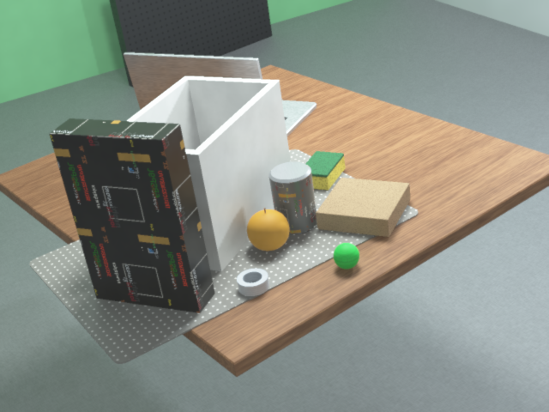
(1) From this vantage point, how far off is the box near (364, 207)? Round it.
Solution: about 1.5 m
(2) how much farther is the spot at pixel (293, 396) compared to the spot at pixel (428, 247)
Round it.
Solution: about 0.8 m
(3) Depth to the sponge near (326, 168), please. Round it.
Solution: about 1.7 m
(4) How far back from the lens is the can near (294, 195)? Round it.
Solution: about 1.5 m
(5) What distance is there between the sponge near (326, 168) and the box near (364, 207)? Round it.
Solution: about 0.2 m
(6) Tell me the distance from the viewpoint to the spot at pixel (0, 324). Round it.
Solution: about 2.7 m
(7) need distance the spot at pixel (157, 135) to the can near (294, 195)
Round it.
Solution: about 0.3 m
